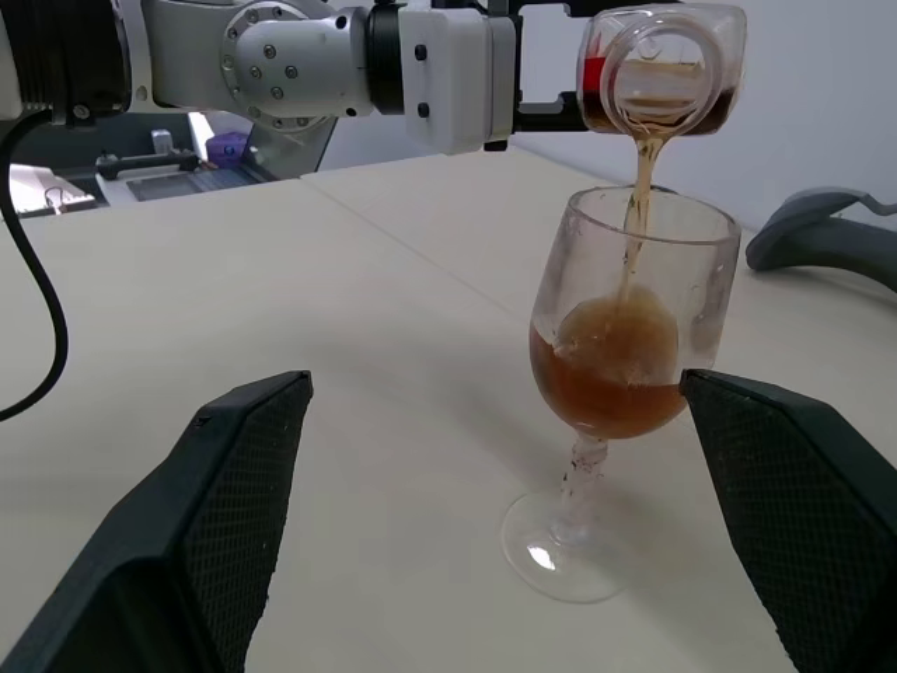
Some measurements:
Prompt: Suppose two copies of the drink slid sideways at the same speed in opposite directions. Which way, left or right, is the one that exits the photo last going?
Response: left

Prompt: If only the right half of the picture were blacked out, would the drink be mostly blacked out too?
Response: yes

